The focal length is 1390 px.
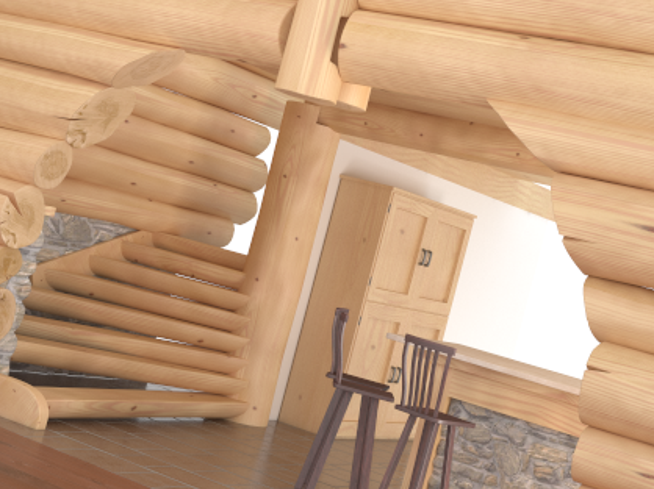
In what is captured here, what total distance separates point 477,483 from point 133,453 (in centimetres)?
238

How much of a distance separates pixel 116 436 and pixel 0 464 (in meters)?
1.94

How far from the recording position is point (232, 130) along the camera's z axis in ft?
44.4

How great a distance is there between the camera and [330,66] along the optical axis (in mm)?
8392

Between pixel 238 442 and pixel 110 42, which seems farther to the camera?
pixel 238 442

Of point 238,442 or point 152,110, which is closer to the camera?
point 238,442

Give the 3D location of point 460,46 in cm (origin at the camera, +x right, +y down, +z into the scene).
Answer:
(76, -114, 792)

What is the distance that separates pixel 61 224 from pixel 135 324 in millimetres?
1087

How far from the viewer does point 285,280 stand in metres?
12.4

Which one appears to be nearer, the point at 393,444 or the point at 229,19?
the point at 229,19

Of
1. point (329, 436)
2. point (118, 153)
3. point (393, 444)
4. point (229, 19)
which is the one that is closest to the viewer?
point (229, 19)

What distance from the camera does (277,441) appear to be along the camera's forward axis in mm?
11858

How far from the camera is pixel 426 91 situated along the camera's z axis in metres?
8.14

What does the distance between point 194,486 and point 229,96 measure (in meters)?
5.21

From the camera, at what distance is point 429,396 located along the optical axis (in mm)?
8829

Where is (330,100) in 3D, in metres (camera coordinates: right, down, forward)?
(0.02, -0.88, 8.45)

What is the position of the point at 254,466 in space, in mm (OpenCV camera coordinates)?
(-543, 1658, 10362)

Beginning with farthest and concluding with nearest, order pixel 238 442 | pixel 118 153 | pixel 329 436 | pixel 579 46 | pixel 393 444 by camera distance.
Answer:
pixel 393 444 → pixel 118 153 → pixel 238 442 → pixel 329 436 → pixel 579 46

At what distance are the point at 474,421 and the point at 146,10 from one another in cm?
354

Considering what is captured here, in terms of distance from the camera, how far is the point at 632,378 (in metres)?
7.13

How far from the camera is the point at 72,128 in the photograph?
9566mm

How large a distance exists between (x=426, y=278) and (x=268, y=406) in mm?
2308

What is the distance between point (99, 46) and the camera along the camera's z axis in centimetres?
934
